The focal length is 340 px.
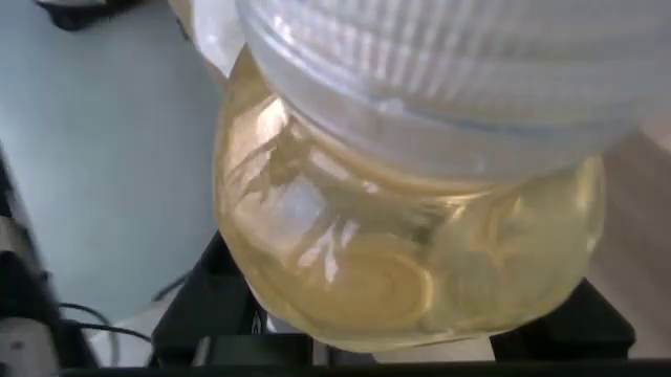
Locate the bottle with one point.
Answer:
[409,241]

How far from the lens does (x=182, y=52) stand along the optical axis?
167.1 cm

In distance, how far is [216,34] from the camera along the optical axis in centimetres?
53.5
